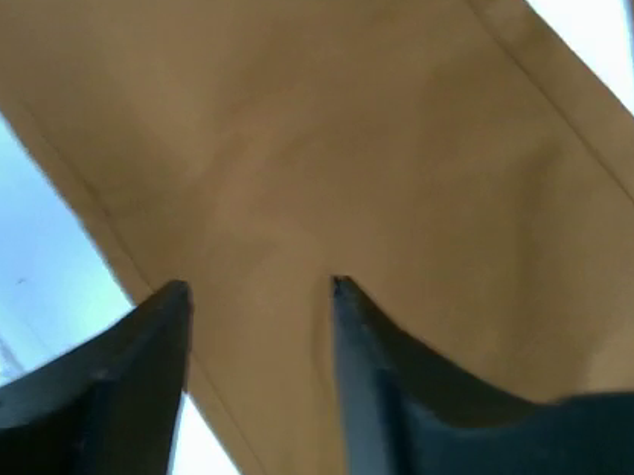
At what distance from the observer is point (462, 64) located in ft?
0.848

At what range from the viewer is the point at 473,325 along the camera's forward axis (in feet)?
0.887

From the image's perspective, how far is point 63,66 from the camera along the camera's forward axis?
0.230 meters

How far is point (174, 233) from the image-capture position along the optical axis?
0.883ft

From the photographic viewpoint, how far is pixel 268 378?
0.292 metres

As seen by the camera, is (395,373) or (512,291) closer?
(395,373)

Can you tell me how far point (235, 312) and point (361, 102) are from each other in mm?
112

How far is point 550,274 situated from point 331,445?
0.431 feet

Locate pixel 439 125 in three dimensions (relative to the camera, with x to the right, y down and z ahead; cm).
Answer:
(5.3, -4.9, 26.2)

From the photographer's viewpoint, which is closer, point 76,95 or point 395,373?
point 395,373

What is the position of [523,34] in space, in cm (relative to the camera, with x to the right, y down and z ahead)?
(8.7, -8.6, 25.5)

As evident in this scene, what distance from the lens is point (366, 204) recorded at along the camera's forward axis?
27.1cm

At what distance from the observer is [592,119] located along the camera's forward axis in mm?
261

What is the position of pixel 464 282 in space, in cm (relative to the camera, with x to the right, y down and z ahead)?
(6.4, 2.0, 27.0)

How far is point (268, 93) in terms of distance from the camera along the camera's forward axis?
25.5 centimetres

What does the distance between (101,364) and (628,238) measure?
0.234m

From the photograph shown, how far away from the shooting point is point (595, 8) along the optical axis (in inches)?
10.32

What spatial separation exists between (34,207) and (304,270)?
0.131 metres

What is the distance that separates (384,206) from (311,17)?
0.286 feet

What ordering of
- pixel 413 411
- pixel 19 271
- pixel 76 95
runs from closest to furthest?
pixel 413 411 < pixel 76 95 < pixel 19 271

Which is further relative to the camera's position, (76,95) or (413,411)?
(76,95)

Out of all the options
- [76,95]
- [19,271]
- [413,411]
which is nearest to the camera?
[413,411]

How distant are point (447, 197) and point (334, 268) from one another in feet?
0.196
